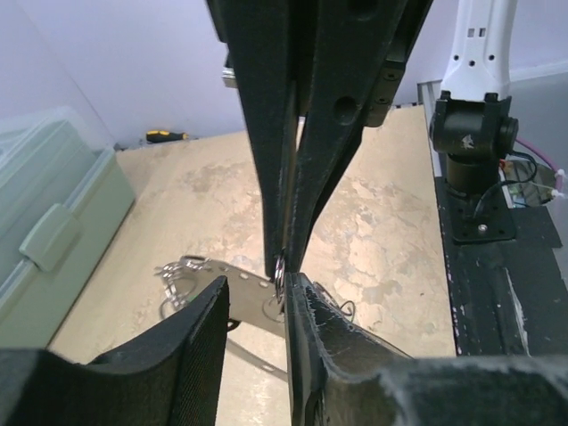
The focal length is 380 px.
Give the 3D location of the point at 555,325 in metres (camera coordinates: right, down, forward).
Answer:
(0.266, 0.111, 0.372)

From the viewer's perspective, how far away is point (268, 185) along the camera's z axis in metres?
0.140

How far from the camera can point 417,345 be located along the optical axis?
40.4cm

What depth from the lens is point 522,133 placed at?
569 mm

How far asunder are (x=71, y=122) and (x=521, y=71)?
0.777 m

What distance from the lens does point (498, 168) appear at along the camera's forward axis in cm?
47.1

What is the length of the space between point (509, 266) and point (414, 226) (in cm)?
12.4

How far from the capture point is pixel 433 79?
0.726 metres

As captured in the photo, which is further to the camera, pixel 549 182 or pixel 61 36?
pixel 61 36

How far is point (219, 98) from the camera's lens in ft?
2.742

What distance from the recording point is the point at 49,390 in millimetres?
33

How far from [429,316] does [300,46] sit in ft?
1.259

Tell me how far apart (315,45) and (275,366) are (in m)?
0.391

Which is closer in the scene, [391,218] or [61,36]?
[391,218]

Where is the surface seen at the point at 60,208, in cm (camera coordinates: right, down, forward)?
(-32.9, -0.7, 55.8)

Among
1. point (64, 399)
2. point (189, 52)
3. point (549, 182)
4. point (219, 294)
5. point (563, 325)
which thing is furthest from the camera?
point (189, 52)

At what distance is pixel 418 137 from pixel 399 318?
33.8 centimetres

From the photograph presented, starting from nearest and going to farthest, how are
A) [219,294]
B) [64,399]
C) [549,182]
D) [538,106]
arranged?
[64,399]
[219,294]
[549,182]
[538,106]

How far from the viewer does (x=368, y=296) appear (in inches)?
18.16

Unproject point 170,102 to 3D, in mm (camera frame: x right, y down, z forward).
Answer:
(-257, -249, 867)

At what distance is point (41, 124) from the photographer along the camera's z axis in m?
0.600

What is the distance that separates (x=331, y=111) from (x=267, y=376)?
1.233 ft

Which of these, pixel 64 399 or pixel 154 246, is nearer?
pixel 64 399
